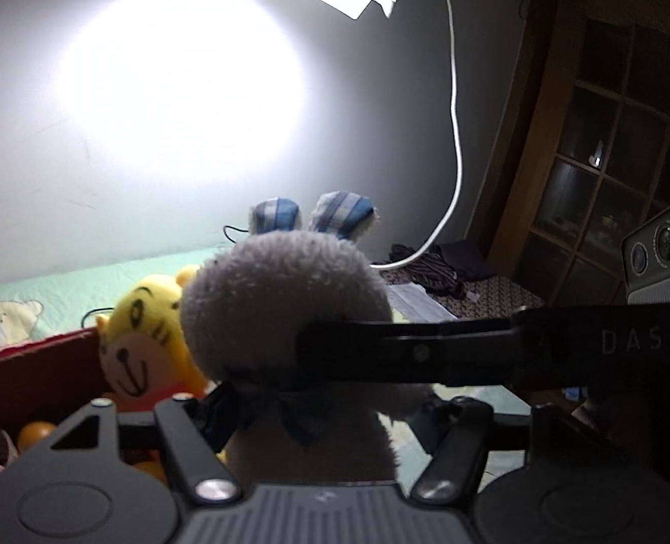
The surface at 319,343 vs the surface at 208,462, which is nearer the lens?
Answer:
The surface at 208,462.
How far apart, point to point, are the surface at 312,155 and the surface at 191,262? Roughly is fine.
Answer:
383 millimetres.
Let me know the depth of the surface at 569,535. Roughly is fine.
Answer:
41 millimetres.
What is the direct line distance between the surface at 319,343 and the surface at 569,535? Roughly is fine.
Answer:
79 millimetres.
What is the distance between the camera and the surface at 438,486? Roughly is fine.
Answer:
59 millimetres.
